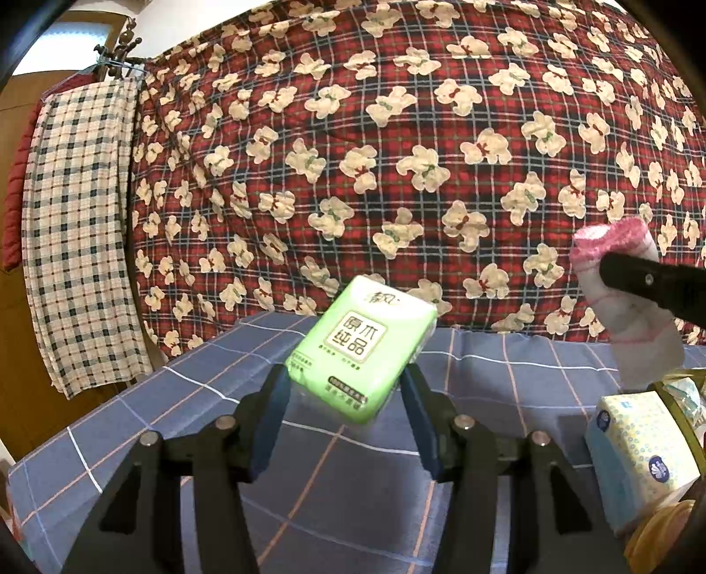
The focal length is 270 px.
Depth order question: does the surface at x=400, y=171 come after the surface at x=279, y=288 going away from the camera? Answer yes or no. no
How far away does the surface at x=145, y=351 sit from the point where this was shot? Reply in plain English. The camera is separated from the surface at x=145, y=351 by 660 mm.
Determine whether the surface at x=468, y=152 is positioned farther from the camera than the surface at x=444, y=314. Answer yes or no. no
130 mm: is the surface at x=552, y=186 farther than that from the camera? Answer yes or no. yes
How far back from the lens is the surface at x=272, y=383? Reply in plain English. Along the camera's viewing axis, the surface at x=272, y=383 is 100 mm out.
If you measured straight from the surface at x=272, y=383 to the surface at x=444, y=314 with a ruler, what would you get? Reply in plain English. The Euclidean distance from the surface at x=272, y=383 to the surface at x=444, y=314 measures 371 mm.
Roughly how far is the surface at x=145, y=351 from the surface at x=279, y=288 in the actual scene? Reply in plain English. The Euclidean distance from the surface at x=145, y=351 to the surface at x=279, y=288 measures 533 mm.
